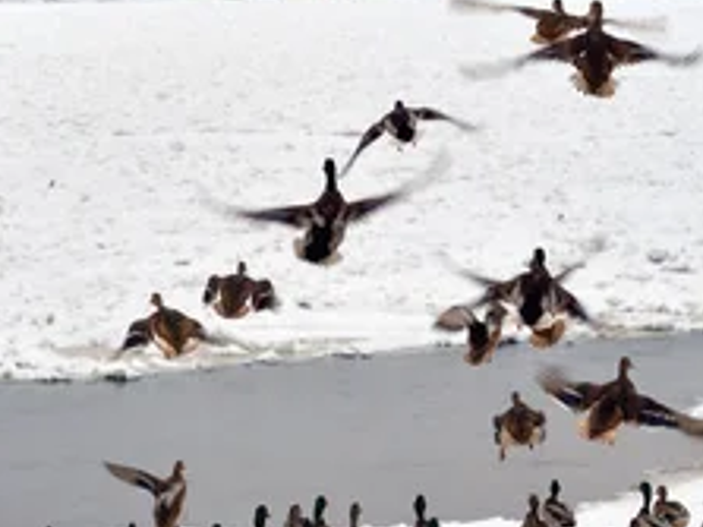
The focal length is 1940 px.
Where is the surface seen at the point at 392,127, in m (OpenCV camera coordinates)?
(0.11, -0.35, 4.98)

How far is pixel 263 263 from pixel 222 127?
432 inches

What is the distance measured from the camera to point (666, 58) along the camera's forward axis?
4.62 meters

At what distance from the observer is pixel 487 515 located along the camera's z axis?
13173 mm

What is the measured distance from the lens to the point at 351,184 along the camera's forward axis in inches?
1045

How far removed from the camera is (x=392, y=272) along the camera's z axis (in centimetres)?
2178

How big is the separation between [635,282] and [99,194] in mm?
7653

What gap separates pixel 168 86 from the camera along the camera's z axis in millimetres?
39747

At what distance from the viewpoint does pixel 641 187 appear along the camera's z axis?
27.2m

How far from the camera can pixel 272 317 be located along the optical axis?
2018 cm

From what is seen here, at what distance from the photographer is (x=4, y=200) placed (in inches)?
965

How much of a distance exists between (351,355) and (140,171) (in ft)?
31.6

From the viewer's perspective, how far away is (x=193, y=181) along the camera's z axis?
87.9ft

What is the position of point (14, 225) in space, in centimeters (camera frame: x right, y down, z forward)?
(-411, -46, 2361)

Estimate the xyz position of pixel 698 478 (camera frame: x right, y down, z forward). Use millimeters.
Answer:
(2532, 1560, 14277)
